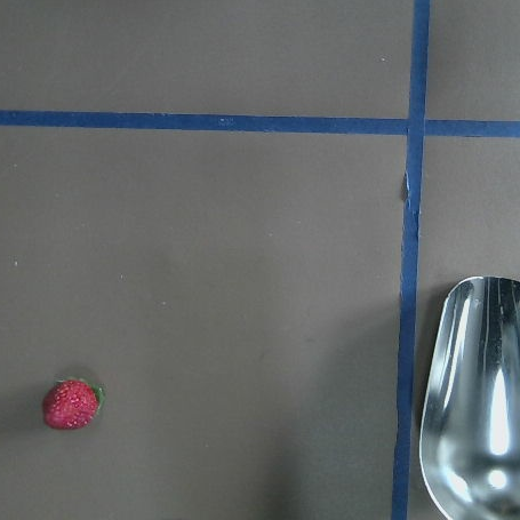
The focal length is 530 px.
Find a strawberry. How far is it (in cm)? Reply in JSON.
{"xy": [73, 400], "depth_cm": 32.7}
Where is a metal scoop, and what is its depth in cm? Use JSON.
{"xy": [504, 433], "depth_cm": 31.6}
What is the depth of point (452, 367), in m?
0.320
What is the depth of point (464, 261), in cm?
33.4
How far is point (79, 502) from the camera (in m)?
0.352
